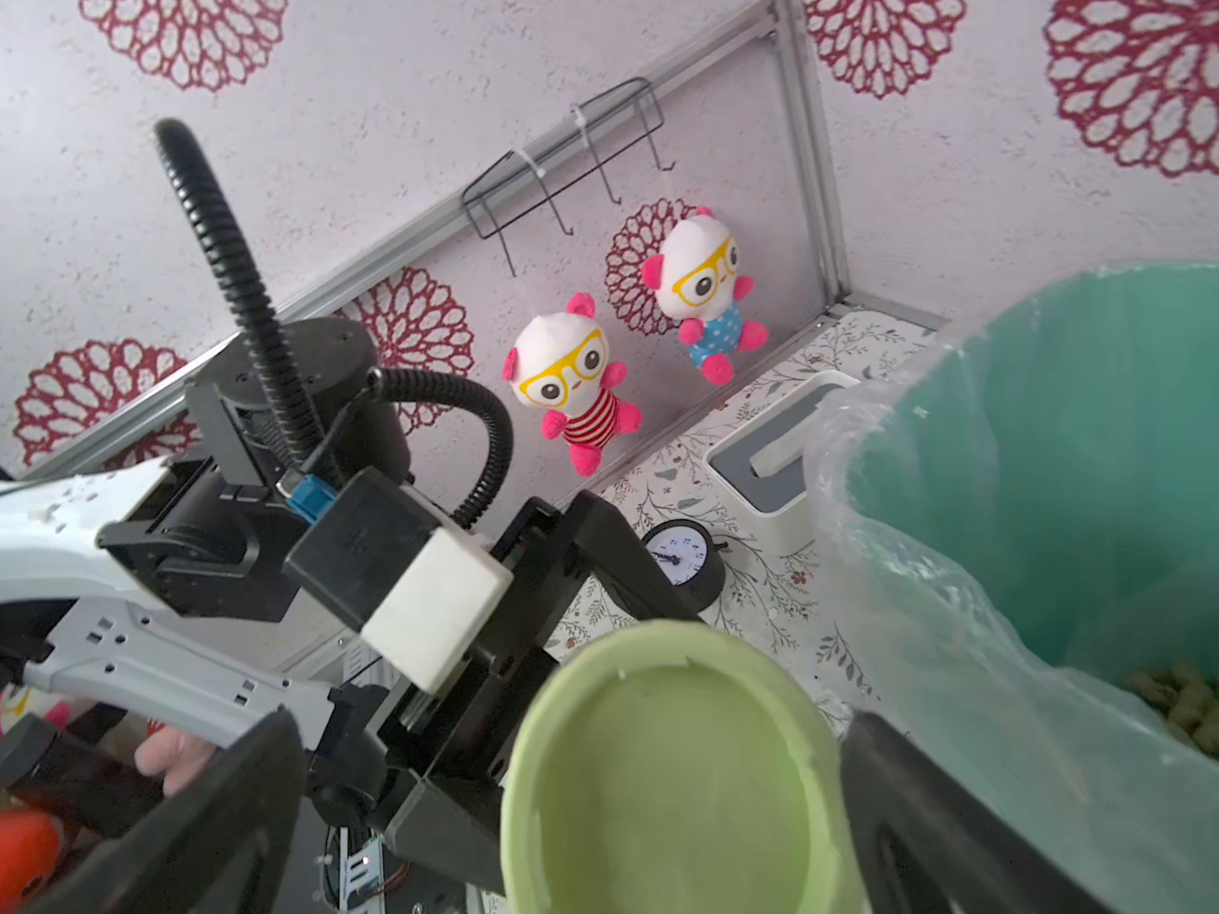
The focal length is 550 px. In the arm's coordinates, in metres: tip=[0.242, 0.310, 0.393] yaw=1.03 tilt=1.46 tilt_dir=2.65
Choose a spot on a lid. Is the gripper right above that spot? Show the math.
Lid: at (672, 787)
Where the gripper would land: (662, 849)
Error right in the picture ~ 0.006 m
Error up in the picture ~ 0.008 m
Picture right, in the arm's axes = (cos(yaw), sin(yaw)) = (cos(1.03), sin(1.03)) = (0.515, 0.857)
Picture up, in the arm's axes = (-sin(yaw), cos(yaw)) = (-0.857, 0.515)
Move = error right * picture right + error up * picture up = 0.006 * (0.515, 0.857) + 0.008 * (-0.857, 0.515) = (-0.004, 0.009) m
New position = tip + move = (0.242, 0.310) + (-0.004, 0.009) = (0.238, 0.319) m
Distance to move = sqrt((-0.004)**2 + 0.009**2) = 0.010 m
Lined up (within 0.02 m)? 0.010 < 0.02, so yes
